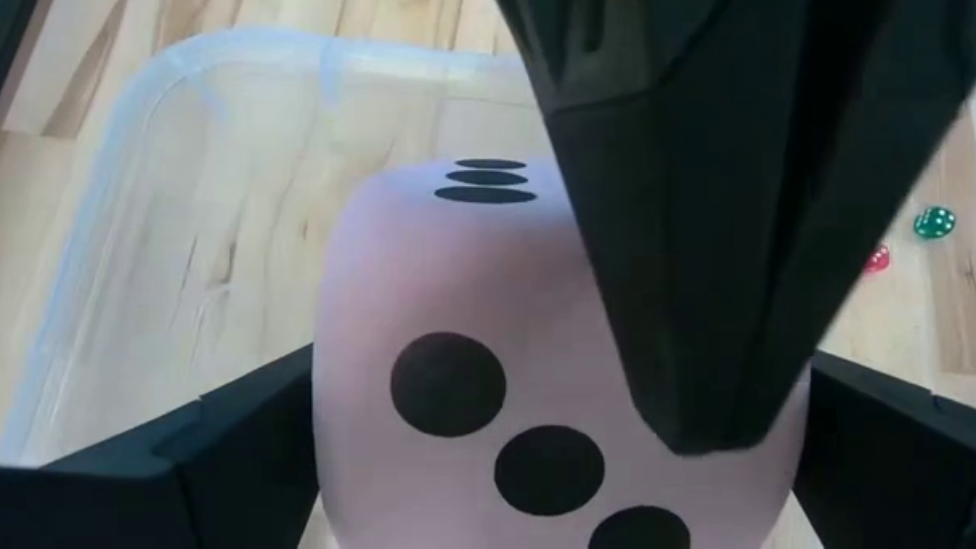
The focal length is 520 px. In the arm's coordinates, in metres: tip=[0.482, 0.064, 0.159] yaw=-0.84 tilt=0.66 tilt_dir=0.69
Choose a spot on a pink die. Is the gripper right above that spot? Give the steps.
Pink die: pixel (490, 450)
Spot straight below the gripper: (553, 355)
Offset right in the picture ≈ -0.012 m
Offset up in the picture ≈ -0.018 m
Picture right, in the arm's axes = (cos(yaw), sin(yaw)) = (cos(-0.84), sin(-0.84)) = (0.667, -0.745)
Picture up, in the arm's axes = (-sin(yaw), cos(yaw)) = (0.745, 0.667)
Move = offset right × picture right + offset up × picture up = -0.012 × (0.667, -0.745) + (-0.018) × (0.745, 0.667) = (-0.021, -0.003) m
Goal = tip + move = (0.482, 0.064) + (-0.021, -0.003) = (0.461, 0.061) m
Length of the move = √((-0.021)² + (-0.003)²) = 0.021 m
Lined up (within 0.02 m)? 0.021 ≥ 0.02, so no
